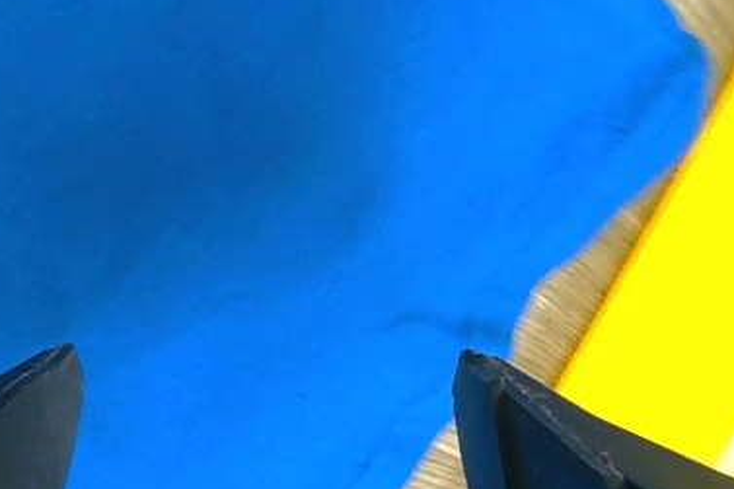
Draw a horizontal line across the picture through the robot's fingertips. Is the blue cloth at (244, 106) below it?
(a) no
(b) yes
(a)
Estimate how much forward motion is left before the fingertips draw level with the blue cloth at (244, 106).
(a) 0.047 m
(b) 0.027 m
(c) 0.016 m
(a)
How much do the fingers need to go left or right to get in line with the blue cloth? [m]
left 0.005 m
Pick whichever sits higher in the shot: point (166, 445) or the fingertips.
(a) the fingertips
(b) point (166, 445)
(a)
